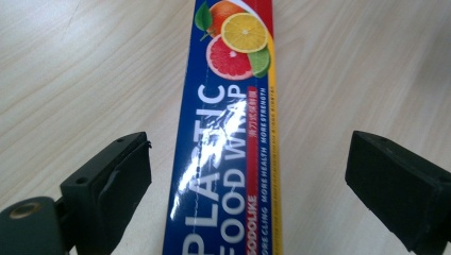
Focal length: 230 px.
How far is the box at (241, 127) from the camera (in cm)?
11.7
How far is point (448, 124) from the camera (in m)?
0.189
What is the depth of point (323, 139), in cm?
17.5
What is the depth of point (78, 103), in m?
0.167
